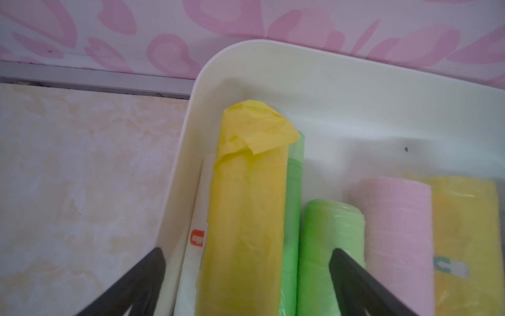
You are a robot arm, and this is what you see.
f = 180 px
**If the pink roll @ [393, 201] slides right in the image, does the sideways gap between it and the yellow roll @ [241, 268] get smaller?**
no

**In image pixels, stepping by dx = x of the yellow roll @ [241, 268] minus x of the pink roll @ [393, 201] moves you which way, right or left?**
left

